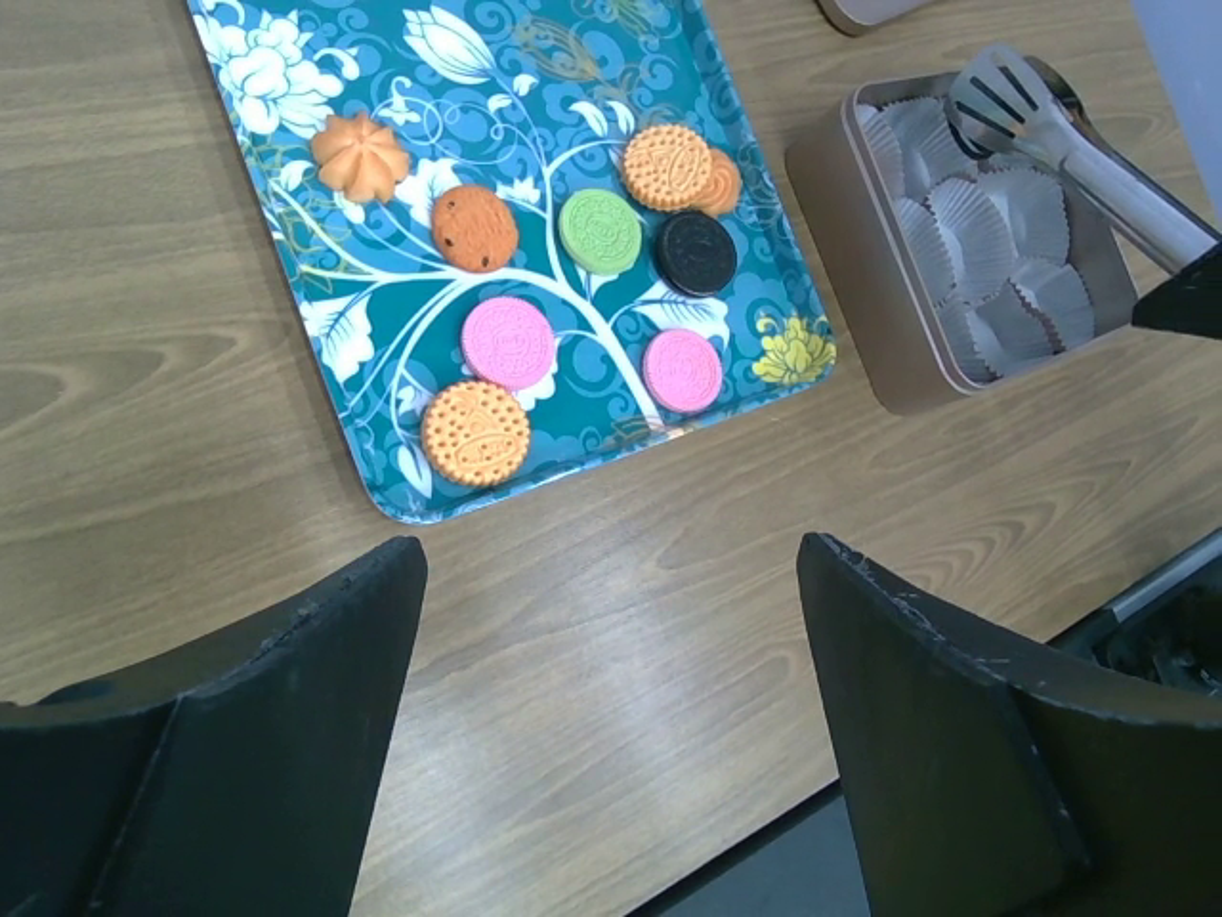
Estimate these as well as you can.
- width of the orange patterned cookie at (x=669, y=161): 46 millimeters
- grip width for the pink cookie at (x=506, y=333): 44 millimeters
